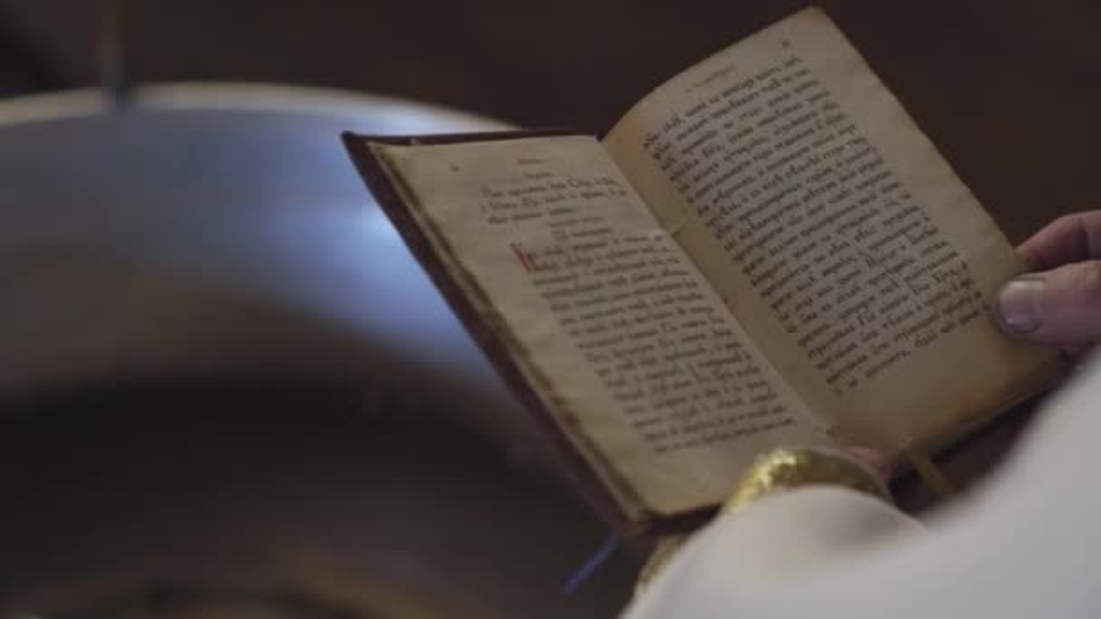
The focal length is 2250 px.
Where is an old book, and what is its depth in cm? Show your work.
Pixel: (719, 270)
Edge pixels: (404, 238), (1056, 357)
Span in pixels = sqrt((1056 - 404)^2 + (357 - 238)^2) = 663 px
Actual span: about 22.0 cm
Depth = focal length * actual span / span in pixels = 2250 * 22.0 / 663 = 74.7 cm
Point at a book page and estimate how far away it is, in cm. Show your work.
Pixel: (833, 234)
Edge pixels: (696, 67), (982, 411)
Span in pixels = sqrt((982 - 696)^2 + (411 - 67)^2) = 447 px
Actual span: about 15.3 cm
Depth = focal length * actual span / span in pixels = 2250 * 15.3 / 447 = 77.0 cm
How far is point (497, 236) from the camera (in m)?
0.707
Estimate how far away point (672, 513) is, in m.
0.654
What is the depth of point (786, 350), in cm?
74.2
